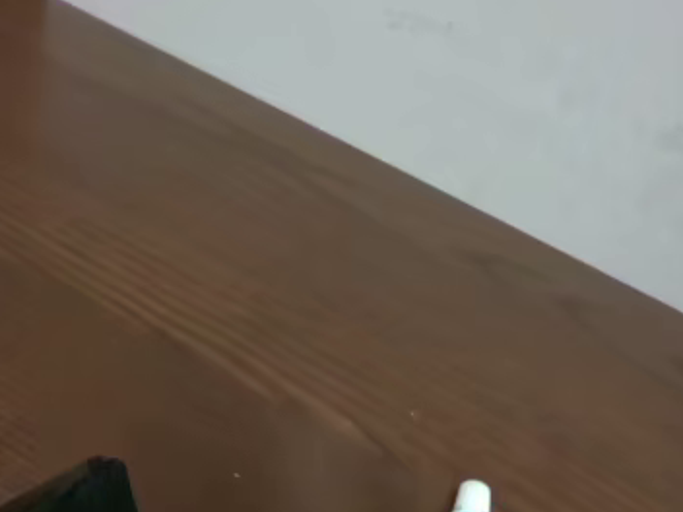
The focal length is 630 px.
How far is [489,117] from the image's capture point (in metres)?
0.581

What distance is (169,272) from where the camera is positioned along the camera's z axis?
1.296ft

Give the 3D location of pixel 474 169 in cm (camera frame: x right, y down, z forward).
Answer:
(13.1, -8.4, 60.7)

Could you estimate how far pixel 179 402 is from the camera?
1.037ft

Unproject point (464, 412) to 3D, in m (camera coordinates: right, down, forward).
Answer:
(0.075, 0.094, 0.372)

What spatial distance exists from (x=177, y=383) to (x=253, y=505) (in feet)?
0.251

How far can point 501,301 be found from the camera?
49.2cm

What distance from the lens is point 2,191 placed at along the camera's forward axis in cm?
40.8

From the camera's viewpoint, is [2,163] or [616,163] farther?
[616,163]

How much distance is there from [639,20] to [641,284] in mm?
247

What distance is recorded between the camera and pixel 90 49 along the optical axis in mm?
625

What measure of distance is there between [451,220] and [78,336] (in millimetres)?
349

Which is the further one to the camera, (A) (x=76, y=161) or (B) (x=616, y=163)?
(B) (x=616, y=163)

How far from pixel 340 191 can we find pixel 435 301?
14.8 centimetres

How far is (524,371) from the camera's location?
42.5cm

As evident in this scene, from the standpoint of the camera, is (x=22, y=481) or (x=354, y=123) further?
(x=354, y=123)

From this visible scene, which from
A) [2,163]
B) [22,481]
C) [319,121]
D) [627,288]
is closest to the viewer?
[22,481]

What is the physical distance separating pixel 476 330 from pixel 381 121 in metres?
0.263

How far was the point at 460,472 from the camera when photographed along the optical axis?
1.091 feet

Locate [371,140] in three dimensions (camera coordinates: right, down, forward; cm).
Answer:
(3.2, -11.6, 63.5)

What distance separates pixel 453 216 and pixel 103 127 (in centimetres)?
30.5

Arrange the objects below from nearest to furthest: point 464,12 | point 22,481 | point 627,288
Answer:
point 22,481 → point 464,12 → point 627,288

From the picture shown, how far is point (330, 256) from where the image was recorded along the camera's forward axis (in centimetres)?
46.4
